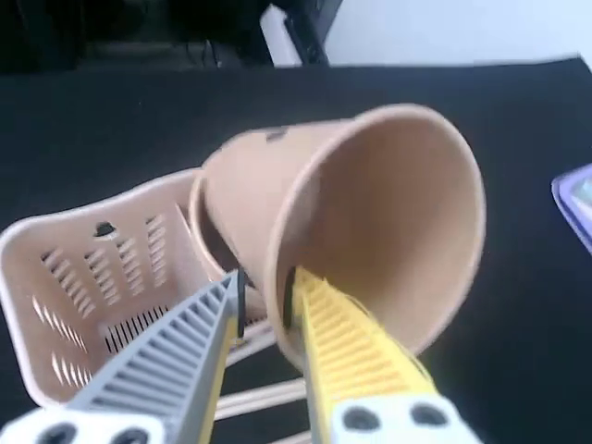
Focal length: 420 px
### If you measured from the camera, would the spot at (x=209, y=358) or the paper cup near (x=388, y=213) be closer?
The spot at (x=209, y=358), by the look of it.

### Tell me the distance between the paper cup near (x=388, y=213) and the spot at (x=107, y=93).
It comes to 33.3 centimeters.

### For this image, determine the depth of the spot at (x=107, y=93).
Roughly 40.4 centimeters from the viewpoint.

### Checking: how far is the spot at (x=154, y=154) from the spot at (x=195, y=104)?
Around 7.2 centimeters, point to point.

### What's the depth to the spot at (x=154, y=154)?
Roughly 38.4 centimeters from the viewpoint.

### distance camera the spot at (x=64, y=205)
It's 34.4 centimeters away.

